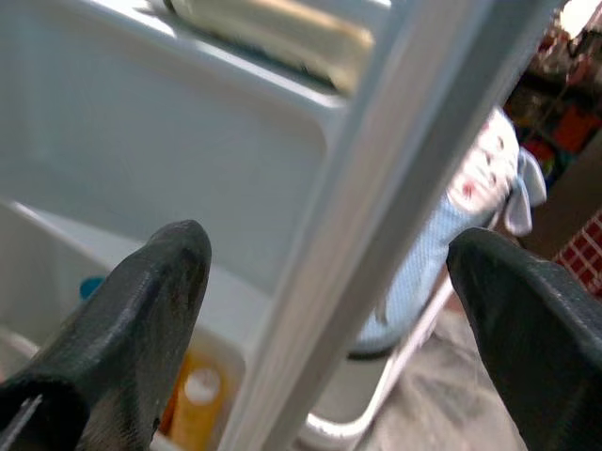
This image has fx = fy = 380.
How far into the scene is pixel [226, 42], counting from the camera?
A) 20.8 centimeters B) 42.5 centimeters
A)

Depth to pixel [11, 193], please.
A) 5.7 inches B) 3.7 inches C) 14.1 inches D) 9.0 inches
C)

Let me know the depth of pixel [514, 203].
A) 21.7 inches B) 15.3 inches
A)

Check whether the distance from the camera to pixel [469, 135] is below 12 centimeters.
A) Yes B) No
B)

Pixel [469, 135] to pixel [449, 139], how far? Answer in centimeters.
1.3 centimeters

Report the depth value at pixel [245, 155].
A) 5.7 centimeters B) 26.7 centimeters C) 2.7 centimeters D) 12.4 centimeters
B)

